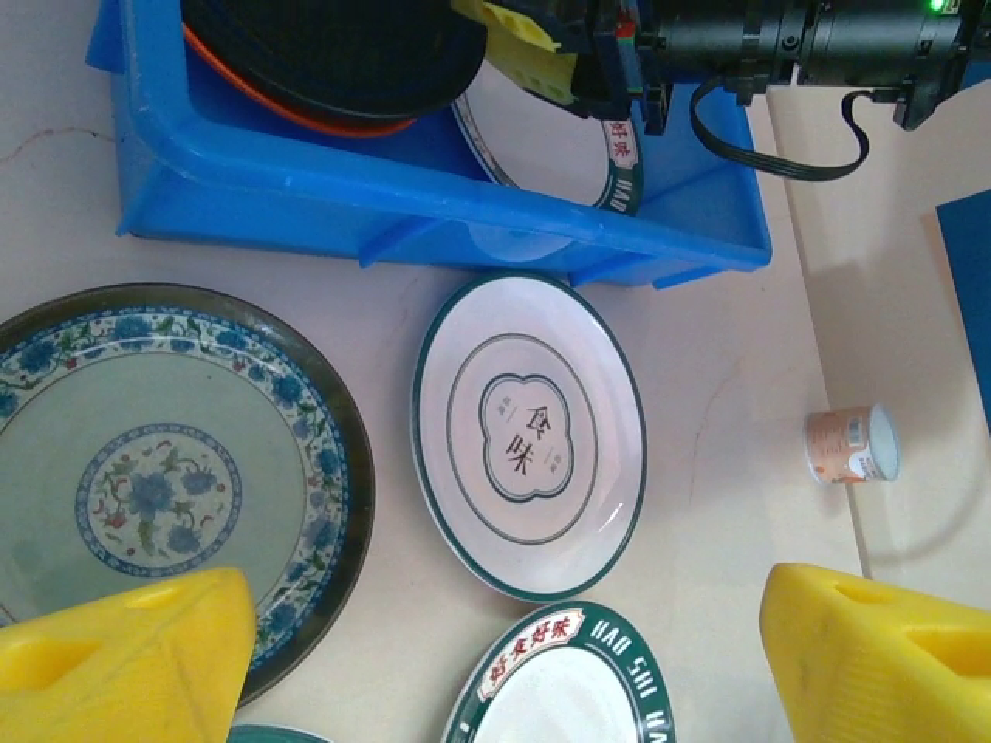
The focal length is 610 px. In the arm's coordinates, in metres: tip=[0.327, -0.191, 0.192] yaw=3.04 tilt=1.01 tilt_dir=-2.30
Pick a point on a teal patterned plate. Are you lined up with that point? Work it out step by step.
Teal patterned plate: pixel (155, 465)
Where the gripper would land if lowered straight down: (176, 577)
Offset right in the picture ≈ -0.013 m
Offset up in the picture ≈ 0.039 m
Picture right, in the arm's axes = (cos(yaw), sin(yaw)) = (cos(3.04), sin(3.04)) = (-0.995, 0.101)
Picture up, in the arm's axes = (-sin(yaw), cos(yaw)) = (-0.101, -0.995)
Move = offset right × picture right + offset up × picture up = -0.013 × (-0.995, 0.101) + 0.039 × (-0.101, -0.995) = (0.009, -0.040) m
Target = tip + move = (0.327, -0.191) + (0.009, -0.040) = (0.336, -0.231) m
Length of the move = √(0.009² + (-0.040)²) = 0.041 m
Lined up (within 0.02 m)? 0.041 ≥ 0.02, so no
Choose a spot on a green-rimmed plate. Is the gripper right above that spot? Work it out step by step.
Green-rimmed plate: pixel (565, 683)
Where the gripper would land if lowered straight down: (176, 577)
Offset right in the picture ≈ 0.205 m
Offset up in the picture ≈ -0.059 m
Picture right, in the arm's axes = (cos(yaw), sin(yaw)) = (cos(3.04), sin(3.04)) = (-0.995, 0.101)
Picture up, in the arm's axes = (-sin(yaw), cos(yaw)) = (-0.101, -0.995)
Move = offset right × picture right + offset up × picture up = 0.205 × (-0.995, 0.101) + (-0.059) × (-0.101, -0.995) = (-0.198, 0.079) m
Target = tip + move = (0.327, -0.191) + (-0.198, 0.079) = (0.129, -0.112) m
Length of the move = √((-0.198)² + 0.079²) = 0.213 m
Lined up (within 0.02 m)? 0.213 ≥ 0.02, so no
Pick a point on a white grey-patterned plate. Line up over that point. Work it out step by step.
White grey-patterned plate: pixel (530, 435)
Where the gripper would land if lowered straight down: (176, 577)
Offset right in the picture ≈ 0.173 m
Offset up in the picture ≈ 0.073 m
Picture right, in the arm's axes = (cos(yaw), sin(yaw)) = (cos(3.04), sin(3.04)) = (-0.995, 0.101)
Picture up, in the arm's axes = (-sin(yaw), cos(yaw)) = (-0.101, -0.995)
Move = offset right × picture right + offset up × picture up = 0.173 × (-0.995, 0.101) + 0.073 × (-0.101, -0.995) = (-0.180, -0.055) m
Target = tip + move = (0.327, -0.191) + (-0.180, -0.055) = (0.147, -0.246) m
Length of the move = √((-0.180)² + (-0.055)²) = 0.188 m
Lined up already (within 0.02 m)? 0.188 ≥ 0.02, so no
